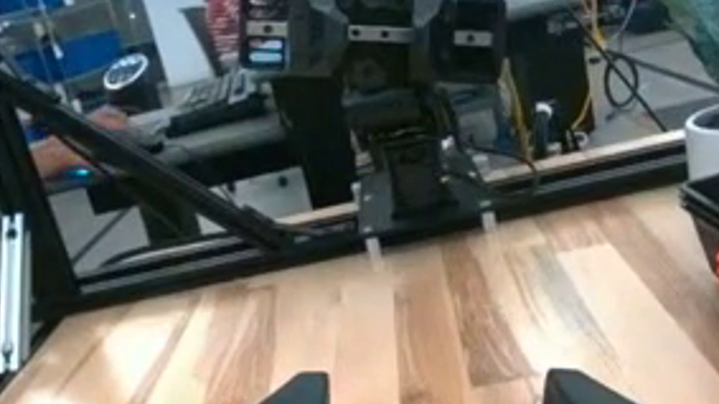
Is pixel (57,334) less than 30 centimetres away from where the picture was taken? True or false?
false
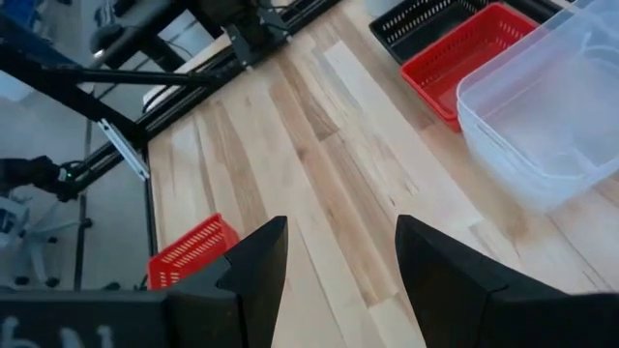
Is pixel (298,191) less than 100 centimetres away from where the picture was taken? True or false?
true
